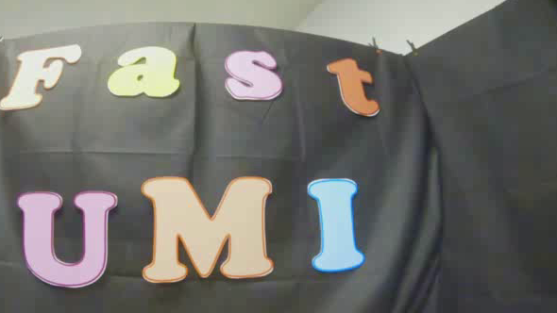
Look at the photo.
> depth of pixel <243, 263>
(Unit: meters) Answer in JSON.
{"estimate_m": 0.751}
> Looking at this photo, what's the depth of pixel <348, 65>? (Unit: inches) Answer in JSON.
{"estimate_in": 45.4}
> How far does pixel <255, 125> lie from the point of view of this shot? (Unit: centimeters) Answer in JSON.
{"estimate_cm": 92.8}
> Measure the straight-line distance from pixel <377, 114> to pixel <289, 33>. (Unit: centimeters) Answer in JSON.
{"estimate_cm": 48.3}
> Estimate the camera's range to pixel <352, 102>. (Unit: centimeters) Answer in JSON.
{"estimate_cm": 107.0}
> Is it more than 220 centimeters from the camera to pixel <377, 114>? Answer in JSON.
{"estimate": false}
